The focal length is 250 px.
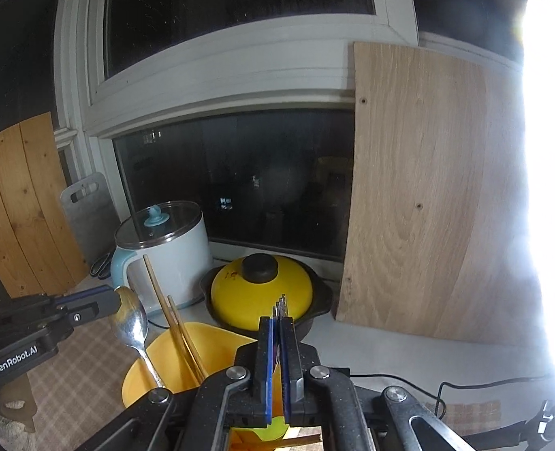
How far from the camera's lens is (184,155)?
50.1 cm

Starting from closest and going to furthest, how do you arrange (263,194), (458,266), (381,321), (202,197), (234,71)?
(458,266) < (234,71) < (381,321) < (263,194) < (202,197)

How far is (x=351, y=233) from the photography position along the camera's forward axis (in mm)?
325

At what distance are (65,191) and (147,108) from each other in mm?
307

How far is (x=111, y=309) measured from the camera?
146mm

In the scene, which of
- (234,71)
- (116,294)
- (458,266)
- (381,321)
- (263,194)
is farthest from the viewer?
(263,194)

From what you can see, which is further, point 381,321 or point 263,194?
point 263,194

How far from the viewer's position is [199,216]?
1.347ft

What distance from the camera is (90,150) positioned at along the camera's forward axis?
507 millimetres

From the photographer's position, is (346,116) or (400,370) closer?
(400,370)

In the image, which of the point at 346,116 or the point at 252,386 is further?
the point at 346,116

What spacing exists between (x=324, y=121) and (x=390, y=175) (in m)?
0.155

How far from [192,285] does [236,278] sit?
0.121m

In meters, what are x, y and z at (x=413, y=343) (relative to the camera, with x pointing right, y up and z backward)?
(0.219, -0.179, -0.322)

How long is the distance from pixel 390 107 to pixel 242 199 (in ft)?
1.103

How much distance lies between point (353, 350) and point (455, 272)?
190 millimetres

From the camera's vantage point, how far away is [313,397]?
0.065 meters

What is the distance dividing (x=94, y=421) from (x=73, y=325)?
0.257m

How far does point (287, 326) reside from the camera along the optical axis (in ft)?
0.355

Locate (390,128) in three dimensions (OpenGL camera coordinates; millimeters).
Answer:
(134, 120, -263)

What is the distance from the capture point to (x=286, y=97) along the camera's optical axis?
33.7 centimetres

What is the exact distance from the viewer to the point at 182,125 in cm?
46.6

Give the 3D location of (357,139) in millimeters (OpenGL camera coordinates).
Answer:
(97, 107, -283)
